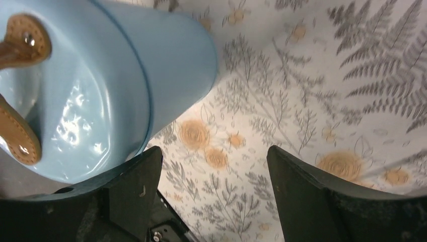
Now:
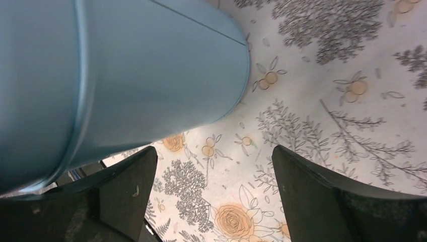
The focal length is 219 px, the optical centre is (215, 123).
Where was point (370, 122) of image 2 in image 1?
[302, 59]
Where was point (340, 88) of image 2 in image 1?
[288, 30]
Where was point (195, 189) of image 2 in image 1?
hidden
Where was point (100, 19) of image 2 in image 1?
out of view
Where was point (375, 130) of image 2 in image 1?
[305, 66]
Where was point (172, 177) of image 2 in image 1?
hidden
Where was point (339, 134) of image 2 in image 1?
[281, 66]
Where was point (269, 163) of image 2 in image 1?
[227, 86]
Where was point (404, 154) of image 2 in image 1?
[319, 84]
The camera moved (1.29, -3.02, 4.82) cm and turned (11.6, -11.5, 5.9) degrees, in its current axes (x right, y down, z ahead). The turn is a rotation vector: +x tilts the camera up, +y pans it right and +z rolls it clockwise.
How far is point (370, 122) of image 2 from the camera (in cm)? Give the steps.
In image 1: (302, 59)
Lens distortion: small
Corrected for the turn = (302, 59) rotated by (-11.6, 11.5, -5.9) degrees = (347, 90)
Disparity in y = 90 - 122 = -32 px
Pixels from centre = 90 - 123 = -33 px
Depth = (focal length × move down - pixels from centre × move ahead) / disparity = (219 × (-3.02) - (-33) × 4.82) / (-32) = (-661.38 - (-159.06)) / (-32) = -502.32 / (-32) = 15.7 cm
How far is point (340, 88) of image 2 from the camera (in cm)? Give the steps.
In image 1: (288, 30)
Lens distortion: small
Corrected for the turn = (288, 30) rotated by (-11.6, 11.5, -5.9) degrees = (326, 64)
Disparity in y = 64 - 88 = -24 px
Pixels from centre = 64 - 123 = -59 px
Depth = (focal length × move down - pixels from centre × move ahead) / disparity = (219 × (-3.02) - (-59) × 4.82) / (-24) = (-661.38 - (-284.38)) / (-24) = -377 / (-24) = 15.7 cm
